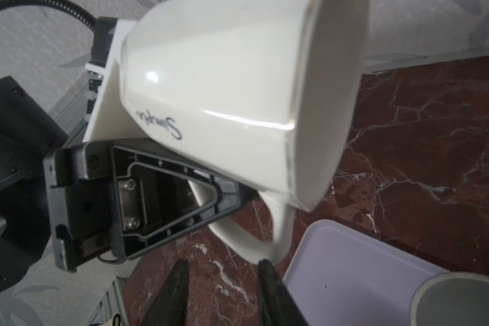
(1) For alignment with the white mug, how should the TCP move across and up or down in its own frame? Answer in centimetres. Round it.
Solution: 1 to the right, 8 up
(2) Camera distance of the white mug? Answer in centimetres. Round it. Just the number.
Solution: 6
